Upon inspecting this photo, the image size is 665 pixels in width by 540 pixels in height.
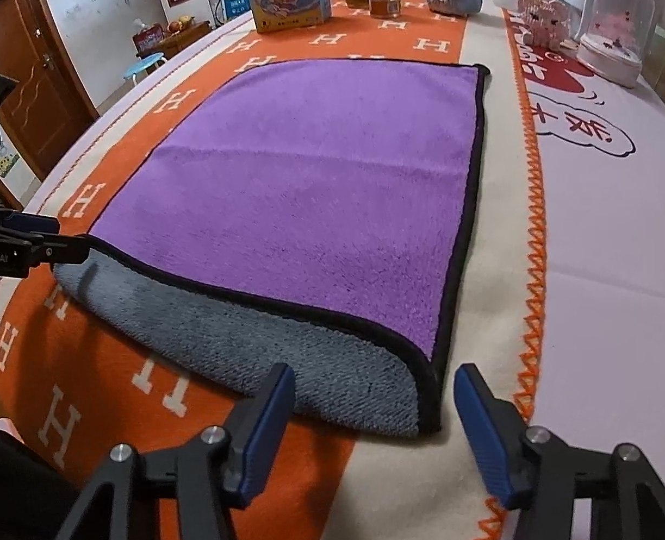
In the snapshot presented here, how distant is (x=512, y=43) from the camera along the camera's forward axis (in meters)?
0.352

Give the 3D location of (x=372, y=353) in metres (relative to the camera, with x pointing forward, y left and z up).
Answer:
(0.135, -0.016, -0.035)

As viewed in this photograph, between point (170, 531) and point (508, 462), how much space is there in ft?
0.526

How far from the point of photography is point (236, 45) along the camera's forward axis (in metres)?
0.459

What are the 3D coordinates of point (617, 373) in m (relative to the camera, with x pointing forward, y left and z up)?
(0.119, -0.147, -0.054)

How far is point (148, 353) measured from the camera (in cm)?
17.1

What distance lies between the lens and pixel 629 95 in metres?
0.271

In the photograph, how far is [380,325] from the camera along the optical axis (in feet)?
0.460

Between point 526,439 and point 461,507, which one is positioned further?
point 461,507

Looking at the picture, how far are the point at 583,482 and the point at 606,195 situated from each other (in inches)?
8.83

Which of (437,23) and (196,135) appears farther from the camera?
(437,23)

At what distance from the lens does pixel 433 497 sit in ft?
0.362

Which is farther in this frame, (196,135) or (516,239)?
(196,135)

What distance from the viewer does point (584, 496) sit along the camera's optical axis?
0.051 m

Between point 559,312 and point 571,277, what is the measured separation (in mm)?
26

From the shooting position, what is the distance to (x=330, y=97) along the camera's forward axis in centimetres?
27.6

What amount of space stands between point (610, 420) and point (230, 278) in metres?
0.218

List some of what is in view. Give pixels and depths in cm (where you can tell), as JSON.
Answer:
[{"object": "glass dome", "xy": [615, 29]}, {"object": "towel", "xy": [319, 170], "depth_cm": 22.1}]
